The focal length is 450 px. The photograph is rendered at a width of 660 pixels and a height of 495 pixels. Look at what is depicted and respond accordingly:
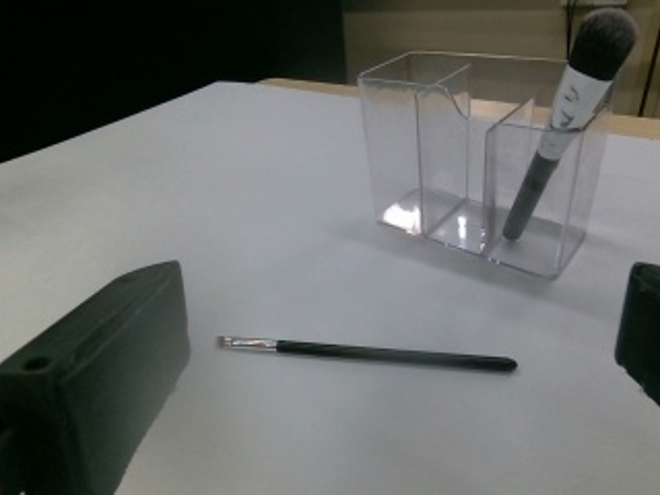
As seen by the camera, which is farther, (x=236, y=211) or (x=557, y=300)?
(x=236, y=211)

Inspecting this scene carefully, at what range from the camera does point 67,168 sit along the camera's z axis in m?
0.492

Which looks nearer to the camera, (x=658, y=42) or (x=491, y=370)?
(x=491, y=370)

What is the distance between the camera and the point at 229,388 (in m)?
0.214

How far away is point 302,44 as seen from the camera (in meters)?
1.330

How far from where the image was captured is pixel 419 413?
0.612 ft

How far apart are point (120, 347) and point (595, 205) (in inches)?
11.94

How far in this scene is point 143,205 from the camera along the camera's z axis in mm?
392

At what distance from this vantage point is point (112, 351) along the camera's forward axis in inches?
2.66

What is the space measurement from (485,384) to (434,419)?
0.029 metres

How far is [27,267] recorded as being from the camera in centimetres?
33.5

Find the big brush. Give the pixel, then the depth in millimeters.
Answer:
(566, 114), 186 millimeters

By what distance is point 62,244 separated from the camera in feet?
1.169

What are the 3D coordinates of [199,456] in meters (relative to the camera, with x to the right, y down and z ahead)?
(-0.054, 0.087, 0.188)

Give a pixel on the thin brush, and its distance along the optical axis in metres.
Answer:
(368, 351), 0.215 metres

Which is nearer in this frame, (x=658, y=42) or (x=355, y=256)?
(x=355, y=256)

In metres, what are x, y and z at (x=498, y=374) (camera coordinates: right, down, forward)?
(0.075, 0.057, 0.195)

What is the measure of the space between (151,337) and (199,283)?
0.704 feet

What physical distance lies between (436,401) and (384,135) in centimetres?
15.3
